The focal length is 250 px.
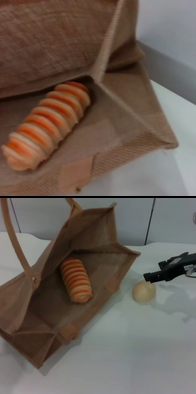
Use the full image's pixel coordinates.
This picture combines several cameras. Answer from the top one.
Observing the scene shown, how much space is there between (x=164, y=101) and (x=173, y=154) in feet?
0.309

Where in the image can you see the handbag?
(45, 45)

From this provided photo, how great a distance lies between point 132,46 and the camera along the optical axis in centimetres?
40.5

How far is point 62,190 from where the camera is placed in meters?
0.241

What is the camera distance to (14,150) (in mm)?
292

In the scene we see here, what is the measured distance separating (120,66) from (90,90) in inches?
2.52

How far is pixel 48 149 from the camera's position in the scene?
30.0 cm

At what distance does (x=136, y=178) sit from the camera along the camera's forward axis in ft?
0.944

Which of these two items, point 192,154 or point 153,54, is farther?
point 153,54

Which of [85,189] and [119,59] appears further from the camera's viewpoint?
[119,59]

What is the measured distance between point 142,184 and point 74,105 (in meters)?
0.133

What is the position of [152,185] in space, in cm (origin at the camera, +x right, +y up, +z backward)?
(6.2, -9.9, -27.9)

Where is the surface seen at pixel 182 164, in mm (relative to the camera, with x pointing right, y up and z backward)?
(100, -79, -294)

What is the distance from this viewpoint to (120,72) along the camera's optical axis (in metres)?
0.397

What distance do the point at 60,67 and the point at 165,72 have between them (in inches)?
6.76

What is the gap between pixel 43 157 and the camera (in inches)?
11.64

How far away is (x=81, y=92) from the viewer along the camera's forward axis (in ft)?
1.160
